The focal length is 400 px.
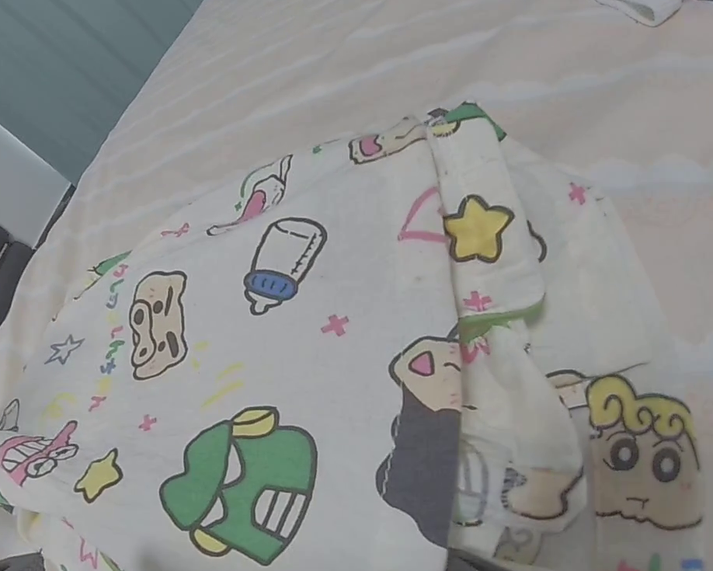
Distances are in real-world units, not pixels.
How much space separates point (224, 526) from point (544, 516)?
0.09 metres

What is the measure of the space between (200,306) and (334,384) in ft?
0.23

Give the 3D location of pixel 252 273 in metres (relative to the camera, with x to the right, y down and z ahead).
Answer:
(-0.038, -0.005, 0.147)

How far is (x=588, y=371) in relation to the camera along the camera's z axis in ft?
0.41

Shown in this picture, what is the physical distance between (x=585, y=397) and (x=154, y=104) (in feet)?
2.07

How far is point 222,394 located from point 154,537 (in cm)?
5.2

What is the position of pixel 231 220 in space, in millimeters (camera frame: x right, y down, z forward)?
(-58, -32, 186)

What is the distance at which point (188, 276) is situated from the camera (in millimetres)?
158

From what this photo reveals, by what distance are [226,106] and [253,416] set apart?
0.36 metres

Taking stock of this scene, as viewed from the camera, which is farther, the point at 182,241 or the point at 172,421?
the point at 182,241

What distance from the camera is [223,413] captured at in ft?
0.39

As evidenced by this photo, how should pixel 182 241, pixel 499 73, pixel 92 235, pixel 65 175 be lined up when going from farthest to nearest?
1. pixel 65 175
2. pixel 92 235
3. pixel 499 73
4. pixel 182 241

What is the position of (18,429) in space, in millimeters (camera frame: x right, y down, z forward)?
(-177, 74, 153)

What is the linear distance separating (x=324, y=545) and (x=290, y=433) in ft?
0.11

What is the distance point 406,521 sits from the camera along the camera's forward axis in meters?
0.08

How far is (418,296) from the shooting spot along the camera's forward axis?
12.2 centimetres

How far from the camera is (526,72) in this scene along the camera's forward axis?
22.8 cm

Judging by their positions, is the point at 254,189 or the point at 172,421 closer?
the point at 172,421

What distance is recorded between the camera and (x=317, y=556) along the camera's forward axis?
8.2 cm

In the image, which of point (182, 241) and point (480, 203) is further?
point (182, 241)

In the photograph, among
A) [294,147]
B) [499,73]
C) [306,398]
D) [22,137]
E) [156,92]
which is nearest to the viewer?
[306,398]

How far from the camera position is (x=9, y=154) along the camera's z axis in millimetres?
1464

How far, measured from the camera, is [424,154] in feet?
0.47
